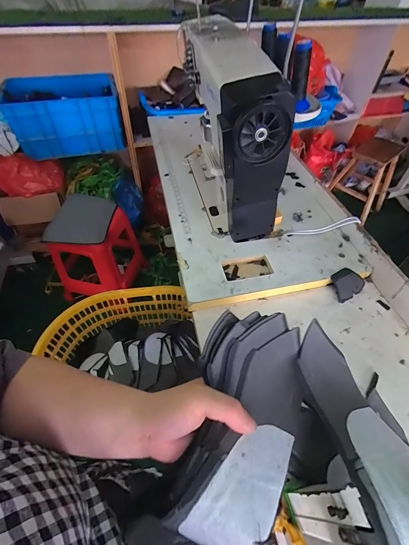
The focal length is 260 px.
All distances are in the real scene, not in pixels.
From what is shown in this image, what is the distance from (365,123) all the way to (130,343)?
2358 mm

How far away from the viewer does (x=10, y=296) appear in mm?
1758

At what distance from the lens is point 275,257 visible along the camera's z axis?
77.5 centimetres

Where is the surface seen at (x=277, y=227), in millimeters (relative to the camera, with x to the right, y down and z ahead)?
(237, -147, 863)

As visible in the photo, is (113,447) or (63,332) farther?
(63,332)

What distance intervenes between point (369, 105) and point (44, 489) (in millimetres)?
2366

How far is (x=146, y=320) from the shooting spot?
106.3cm

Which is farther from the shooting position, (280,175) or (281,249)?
(281,249)

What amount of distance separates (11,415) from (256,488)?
0.231 m

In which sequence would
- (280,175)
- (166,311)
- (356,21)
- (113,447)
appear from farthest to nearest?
1. (356,21)
2. (166,311)
3. (280,175)
4. (113,447)

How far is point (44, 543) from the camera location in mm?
164

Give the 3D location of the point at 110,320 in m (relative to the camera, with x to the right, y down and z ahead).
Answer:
(-0.359, 0.182, 1.010)

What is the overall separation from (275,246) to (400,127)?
221.5cm

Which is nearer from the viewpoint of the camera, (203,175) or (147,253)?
(203,175)

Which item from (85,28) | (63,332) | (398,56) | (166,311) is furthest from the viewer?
(398,56)

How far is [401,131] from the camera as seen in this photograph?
2169 millimetres

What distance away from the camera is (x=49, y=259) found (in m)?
1.754

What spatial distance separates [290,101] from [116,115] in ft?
4.216

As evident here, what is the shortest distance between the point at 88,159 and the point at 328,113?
159.0 centimetres

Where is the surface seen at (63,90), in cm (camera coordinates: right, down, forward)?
(-92.9, -119.2, 173.5)

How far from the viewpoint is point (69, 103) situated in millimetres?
1389

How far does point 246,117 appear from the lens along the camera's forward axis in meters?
0.472

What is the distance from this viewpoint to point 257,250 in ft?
2.636
